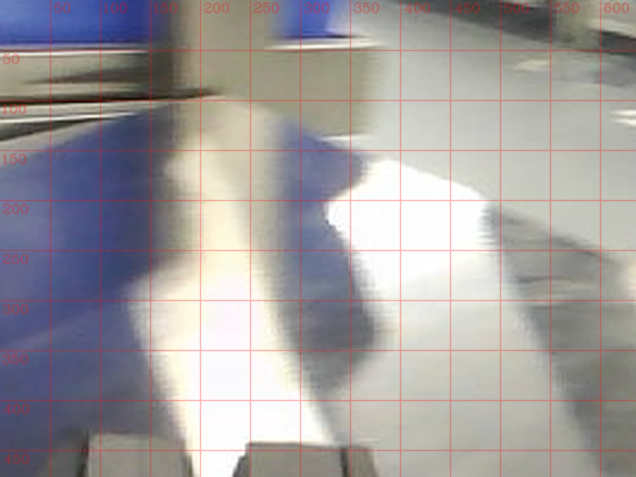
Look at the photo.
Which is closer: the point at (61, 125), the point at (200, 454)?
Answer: point at (200, 454)
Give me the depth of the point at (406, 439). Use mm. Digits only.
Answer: 371
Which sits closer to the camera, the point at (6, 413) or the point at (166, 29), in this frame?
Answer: point at (6, 413)
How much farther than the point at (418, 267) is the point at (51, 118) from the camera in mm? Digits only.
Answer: 179
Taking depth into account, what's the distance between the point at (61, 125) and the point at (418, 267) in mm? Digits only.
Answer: 269
